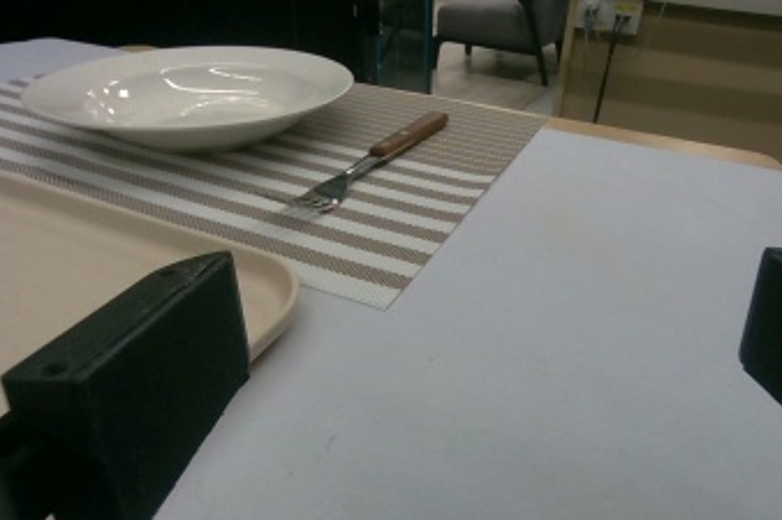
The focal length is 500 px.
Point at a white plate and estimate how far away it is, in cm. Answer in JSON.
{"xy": [197, 98], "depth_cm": 41.1}
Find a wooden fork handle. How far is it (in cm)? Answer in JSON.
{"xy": [429, 123], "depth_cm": 38.9}
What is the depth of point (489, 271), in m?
0.246
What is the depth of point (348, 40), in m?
1.513
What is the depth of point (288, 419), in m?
0.168
